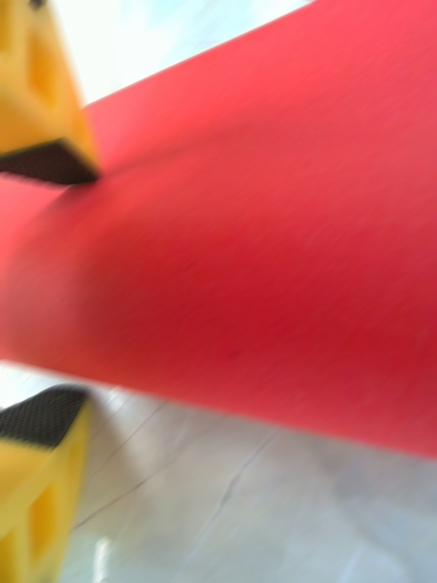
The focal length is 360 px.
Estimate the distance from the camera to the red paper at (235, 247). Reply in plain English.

The red paper at (235, 247) sits about 68 millimeters away.

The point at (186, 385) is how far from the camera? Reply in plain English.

The camera is 68 millimeters from the point at (186, 385).

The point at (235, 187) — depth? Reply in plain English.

The point at (235, 187) sits about 72 millimeters away.

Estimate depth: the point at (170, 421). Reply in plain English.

Maybe 70 millimeters.

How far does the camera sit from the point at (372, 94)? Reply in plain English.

63 millimeters, roughly.

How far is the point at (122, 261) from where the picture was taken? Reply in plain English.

The camera is 82 millimeters from the point at (122, 261).

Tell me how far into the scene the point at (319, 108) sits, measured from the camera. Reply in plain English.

It's roughly 68 millimeters from the lens.

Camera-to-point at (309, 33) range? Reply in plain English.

Around 73 millimeters.

